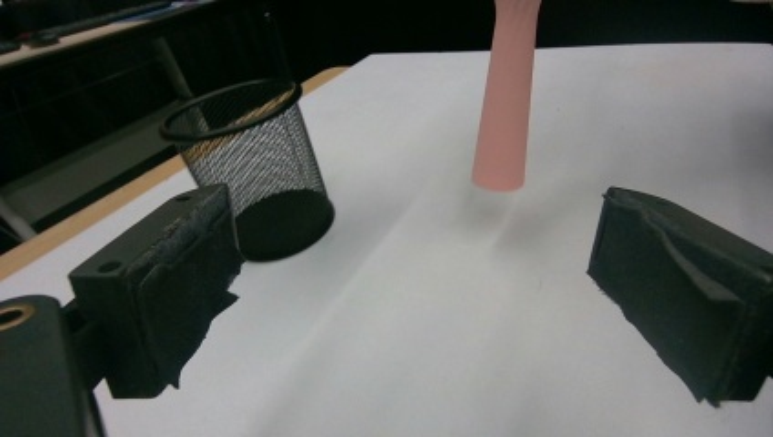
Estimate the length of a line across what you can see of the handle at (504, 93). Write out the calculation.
Real span ≈ 2.3 cm
Edges: (486, 92), (529, 96)
Apparent span = √((529 − 486)² + (96 − 92)²) = 43 px
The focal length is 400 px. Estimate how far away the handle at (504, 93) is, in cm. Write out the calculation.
Distance from the camera = focal length × real span / apparent span = 400 × 2.3 / 43 = 21.4 cm
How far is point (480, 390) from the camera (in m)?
0.174
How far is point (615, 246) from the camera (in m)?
0.088
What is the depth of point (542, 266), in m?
0.225
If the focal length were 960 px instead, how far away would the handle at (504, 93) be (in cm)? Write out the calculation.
Distance from the camera = focal length × real span / apparent span = 960 × 2.3 / 43 = 51.3 cm
